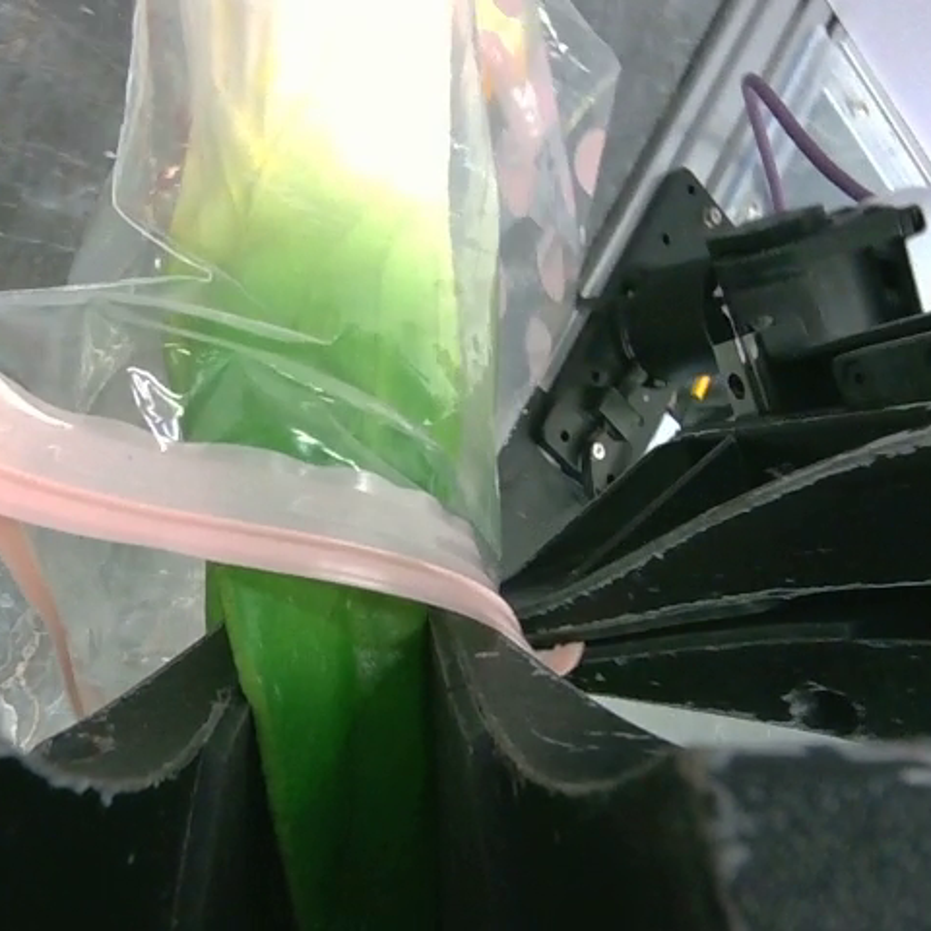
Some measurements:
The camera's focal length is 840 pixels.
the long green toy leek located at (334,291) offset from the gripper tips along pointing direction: 1.7 cm.
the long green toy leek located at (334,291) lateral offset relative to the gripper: Left by 0.2 cm.
